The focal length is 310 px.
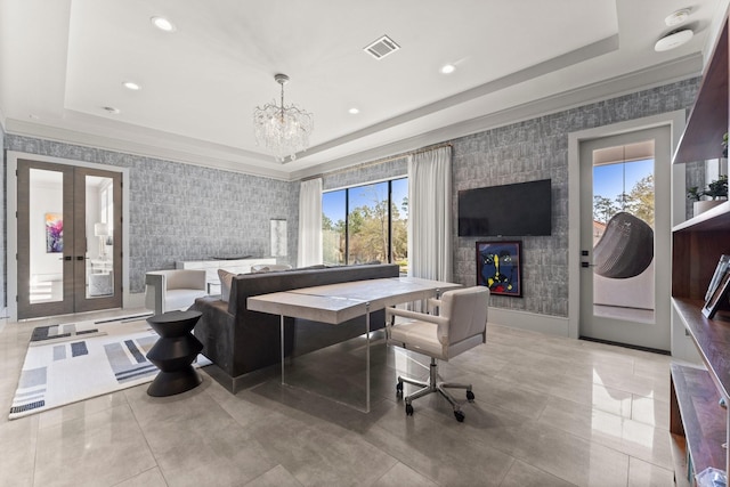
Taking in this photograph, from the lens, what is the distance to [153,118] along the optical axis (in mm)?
4660

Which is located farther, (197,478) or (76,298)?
(76,298)

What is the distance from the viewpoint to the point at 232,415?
2129mm

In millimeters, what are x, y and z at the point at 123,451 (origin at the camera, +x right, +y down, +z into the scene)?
(-1375, 1183, 1778)

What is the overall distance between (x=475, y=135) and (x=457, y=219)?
1249 mm

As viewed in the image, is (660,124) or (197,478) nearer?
(197,478)

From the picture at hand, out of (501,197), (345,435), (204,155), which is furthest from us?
(204,155)

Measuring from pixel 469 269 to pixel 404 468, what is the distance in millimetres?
3340

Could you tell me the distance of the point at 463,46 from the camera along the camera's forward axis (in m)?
2.99

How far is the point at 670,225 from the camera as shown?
3.17m

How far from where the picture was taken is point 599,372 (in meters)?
2.79

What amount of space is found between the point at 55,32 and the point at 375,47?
2.74 metres

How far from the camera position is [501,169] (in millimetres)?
4289

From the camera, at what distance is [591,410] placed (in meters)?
2.19

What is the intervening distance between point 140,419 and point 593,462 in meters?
2.76

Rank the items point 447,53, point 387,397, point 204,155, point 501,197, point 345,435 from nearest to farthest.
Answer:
point 345,435
point 387,397
point 447,53
point 501,197
point 204,155

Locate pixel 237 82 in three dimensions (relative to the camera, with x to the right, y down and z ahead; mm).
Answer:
(-1498, -1894, 3674)

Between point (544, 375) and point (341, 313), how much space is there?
79.8 inches

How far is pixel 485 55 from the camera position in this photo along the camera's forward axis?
3139mm

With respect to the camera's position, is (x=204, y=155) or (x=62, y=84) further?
(x=204, y=155)

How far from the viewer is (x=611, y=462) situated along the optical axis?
1.68 m

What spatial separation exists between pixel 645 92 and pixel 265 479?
15.5 feet

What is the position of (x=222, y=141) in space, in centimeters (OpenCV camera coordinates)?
(-265, -189, 582)
